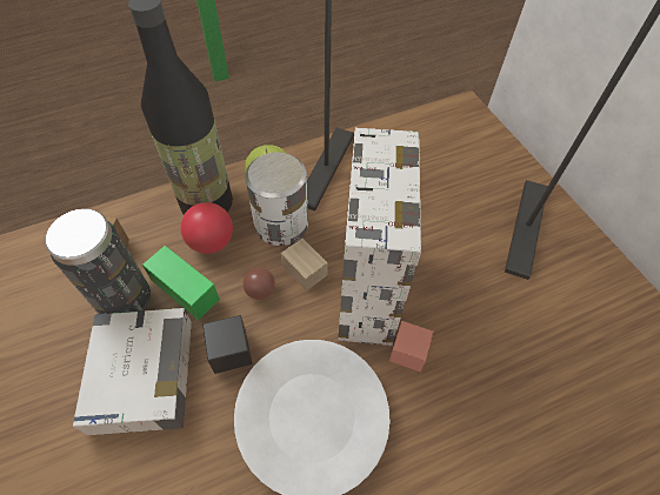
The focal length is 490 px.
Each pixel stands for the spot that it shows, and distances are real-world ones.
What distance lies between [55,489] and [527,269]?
58.7cm

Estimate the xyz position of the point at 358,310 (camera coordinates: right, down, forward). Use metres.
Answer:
(0.029, 0.066, 0.515)

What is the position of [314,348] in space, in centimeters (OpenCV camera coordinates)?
(-1.8, 11.5, 56.5)

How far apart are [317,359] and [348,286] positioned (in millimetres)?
131

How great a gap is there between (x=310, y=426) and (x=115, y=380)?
0.21 metres

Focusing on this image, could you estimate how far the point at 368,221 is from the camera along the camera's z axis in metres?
0.43

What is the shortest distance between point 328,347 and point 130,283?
0.24m

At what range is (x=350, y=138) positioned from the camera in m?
0.76

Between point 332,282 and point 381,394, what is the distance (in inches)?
6.13

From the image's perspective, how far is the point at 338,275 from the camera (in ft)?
2.08

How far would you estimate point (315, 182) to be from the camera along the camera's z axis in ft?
2.31

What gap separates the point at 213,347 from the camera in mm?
532

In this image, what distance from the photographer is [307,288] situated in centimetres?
61.9

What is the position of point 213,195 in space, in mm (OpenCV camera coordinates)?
(-154, -69, 640)

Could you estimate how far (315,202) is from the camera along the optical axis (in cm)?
68.4

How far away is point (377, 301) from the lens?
1.619 ft

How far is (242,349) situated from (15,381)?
0.27m

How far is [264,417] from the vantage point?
0.53 metres
